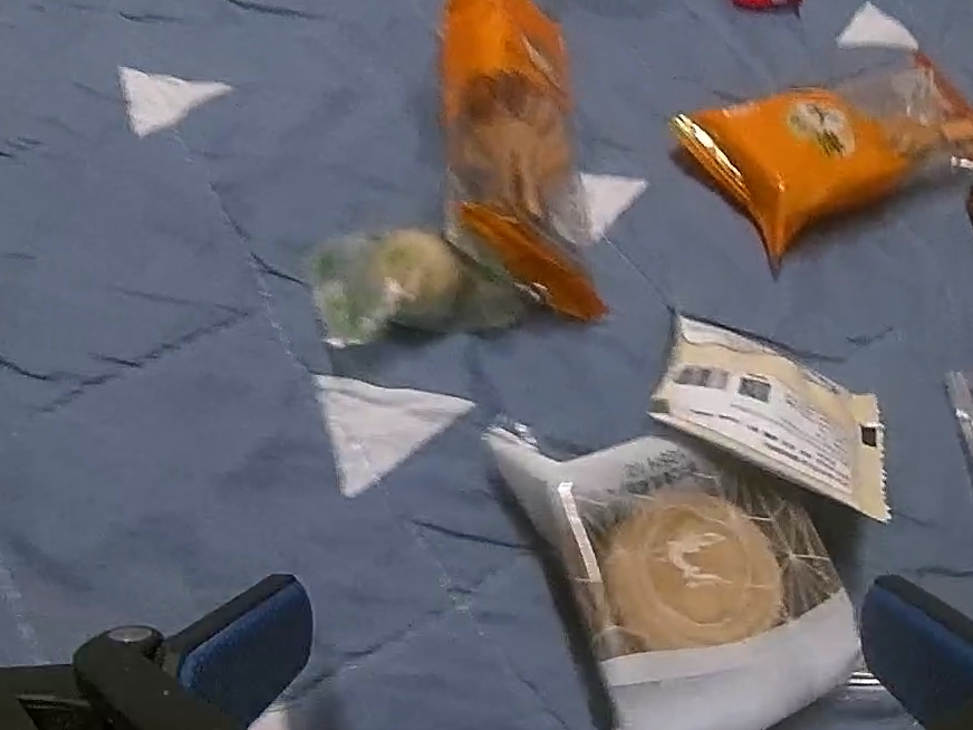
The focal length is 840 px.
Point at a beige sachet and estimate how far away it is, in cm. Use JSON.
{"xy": [772, 416], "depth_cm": 21.6}
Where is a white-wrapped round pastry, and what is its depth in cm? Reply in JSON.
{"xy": [687, 597], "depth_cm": 19.7}
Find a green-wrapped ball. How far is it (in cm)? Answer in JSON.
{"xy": [394, 284], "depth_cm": 22.4}
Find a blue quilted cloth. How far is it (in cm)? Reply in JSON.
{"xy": [86, 243], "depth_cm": 22.3}
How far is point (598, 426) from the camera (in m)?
0.237
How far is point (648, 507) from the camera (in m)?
0.205
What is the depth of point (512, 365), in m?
0.239
